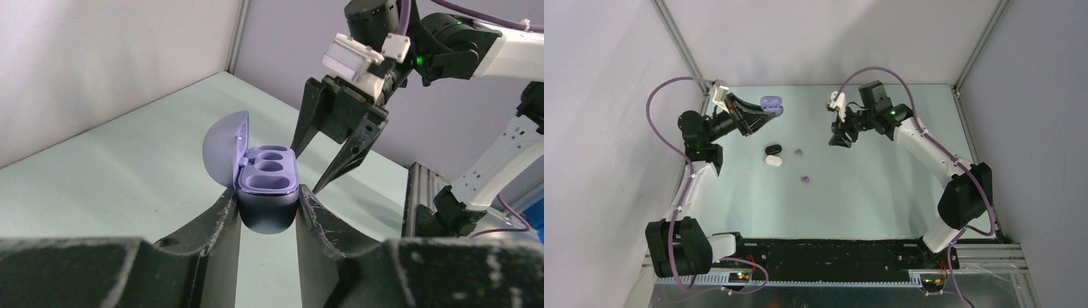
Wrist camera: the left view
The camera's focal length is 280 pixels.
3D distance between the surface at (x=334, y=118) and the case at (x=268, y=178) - 0.23 metres.
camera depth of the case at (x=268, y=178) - 0.12 metres.
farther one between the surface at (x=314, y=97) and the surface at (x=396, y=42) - The surface at (x=314, y=97).
